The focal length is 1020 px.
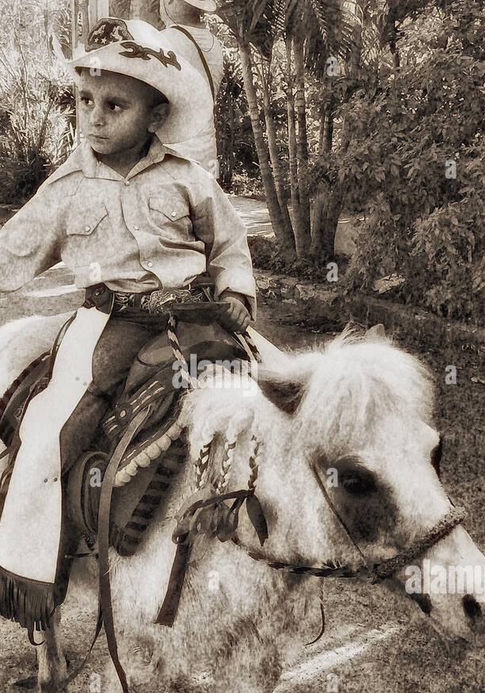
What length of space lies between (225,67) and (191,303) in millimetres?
961

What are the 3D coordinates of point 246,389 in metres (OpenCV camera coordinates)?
(0.01, 0.13, 3.15)

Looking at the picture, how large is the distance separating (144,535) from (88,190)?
118 centimetres

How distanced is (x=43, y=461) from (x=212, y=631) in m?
0.77

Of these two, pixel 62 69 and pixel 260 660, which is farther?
pixel 62 69

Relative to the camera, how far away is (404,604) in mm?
3200

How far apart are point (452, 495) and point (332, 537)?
0.74 metres

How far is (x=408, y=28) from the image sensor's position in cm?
380

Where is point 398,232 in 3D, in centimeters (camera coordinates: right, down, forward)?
(57, -41, 380)

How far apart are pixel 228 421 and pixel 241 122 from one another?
1.30 m

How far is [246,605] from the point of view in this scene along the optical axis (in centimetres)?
318

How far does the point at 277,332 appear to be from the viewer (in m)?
3.75

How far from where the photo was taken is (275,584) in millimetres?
3162

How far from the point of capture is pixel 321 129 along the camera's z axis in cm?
384

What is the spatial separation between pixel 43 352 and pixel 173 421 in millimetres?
678

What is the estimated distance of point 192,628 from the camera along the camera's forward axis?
3.22m

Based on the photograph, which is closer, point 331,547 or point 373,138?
point 331,547

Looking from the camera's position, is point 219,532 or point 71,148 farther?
point 71,148

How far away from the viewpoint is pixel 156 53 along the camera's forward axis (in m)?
3.42

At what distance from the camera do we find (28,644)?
11.8ft

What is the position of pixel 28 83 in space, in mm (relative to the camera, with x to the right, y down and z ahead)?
(-797, -978, 3869)
